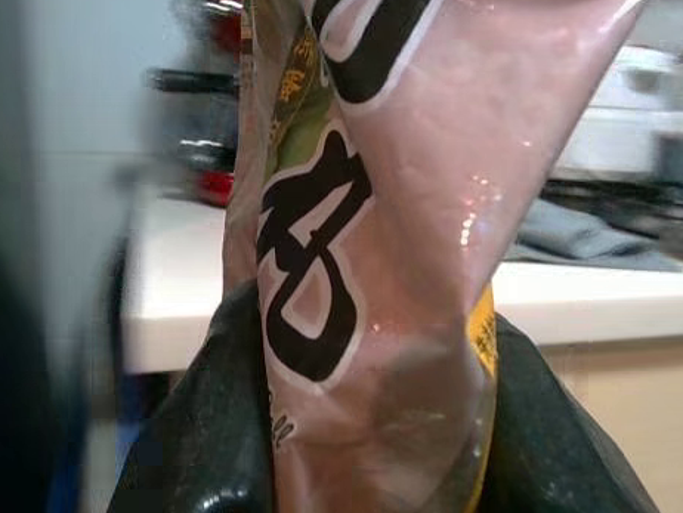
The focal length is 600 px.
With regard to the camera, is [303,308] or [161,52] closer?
[303,308]

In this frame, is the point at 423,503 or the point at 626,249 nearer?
the point at 423,503

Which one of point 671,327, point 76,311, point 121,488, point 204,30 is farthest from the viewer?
point 76,311

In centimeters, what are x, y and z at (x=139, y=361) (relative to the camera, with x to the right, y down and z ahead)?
(-11.7, 6.1, 34.1)

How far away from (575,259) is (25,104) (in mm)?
730

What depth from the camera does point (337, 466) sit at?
61 millimetres

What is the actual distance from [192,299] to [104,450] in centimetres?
10.3

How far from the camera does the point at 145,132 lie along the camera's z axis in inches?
34.49

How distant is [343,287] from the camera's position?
0.204 ft

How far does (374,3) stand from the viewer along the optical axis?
0.061 metres

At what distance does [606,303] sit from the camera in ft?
1.458

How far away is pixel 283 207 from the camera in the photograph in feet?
0.231

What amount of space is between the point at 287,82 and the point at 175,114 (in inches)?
33.53

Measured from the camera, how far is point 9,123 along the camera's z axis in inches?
30.24

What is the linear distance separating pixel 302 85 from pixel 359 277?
0.104ft

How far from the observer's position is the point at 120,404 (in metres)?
0.355

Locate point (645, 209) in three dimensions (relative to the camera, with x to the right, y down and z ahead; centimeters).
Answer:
(39.6, -6.2, 80.3)

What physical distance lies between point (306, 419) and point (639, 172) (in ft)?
2.983

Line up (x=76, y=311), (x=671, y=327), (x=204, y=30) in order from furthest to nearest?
(x=76, y=311) > (x=204, y=30) > (x=671, y=327)

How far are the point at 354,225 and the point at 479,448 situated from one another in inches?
1.00

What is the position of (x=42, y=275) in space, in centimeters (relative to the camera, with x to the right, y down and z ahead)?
(-44.0, 2.9, 85.4)

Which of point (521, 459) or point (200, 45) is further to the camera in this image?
point (200, 45)

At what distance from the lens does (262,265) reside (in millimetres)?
71
